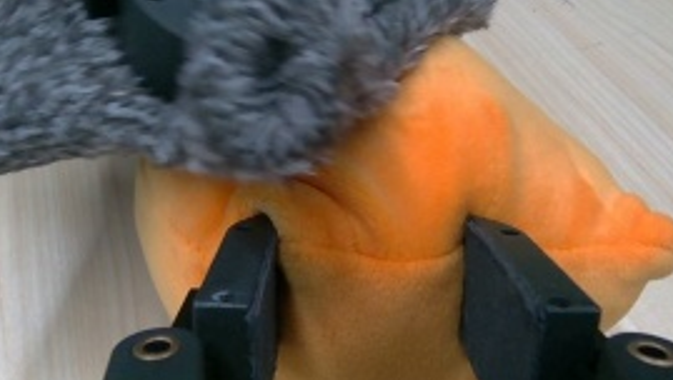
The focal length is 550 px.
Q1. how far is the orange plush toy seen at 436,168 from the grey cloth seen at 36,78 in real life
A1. 7.3 cm

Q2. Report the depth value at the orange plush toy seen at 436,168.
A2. 9.1 cm

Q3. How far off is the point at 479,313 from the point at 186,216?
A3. 5.5 cm

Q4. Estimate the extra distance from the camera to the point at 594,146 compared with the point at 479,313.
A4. 17.6 cm

